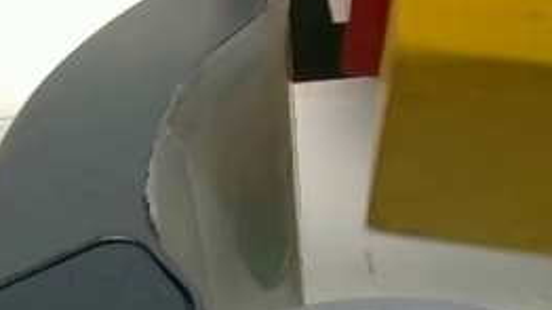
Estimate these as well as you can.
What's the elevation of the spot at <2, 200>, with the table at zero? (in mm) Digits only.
122
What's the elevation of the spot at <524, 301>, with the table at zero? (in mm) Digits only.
0
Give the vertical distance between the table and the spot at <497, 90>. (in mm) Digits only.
80
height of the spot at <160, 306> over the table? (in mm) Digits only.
133
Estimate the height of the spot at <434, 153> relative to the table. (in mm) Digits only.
81
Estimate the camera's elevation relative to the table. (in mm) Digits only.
173
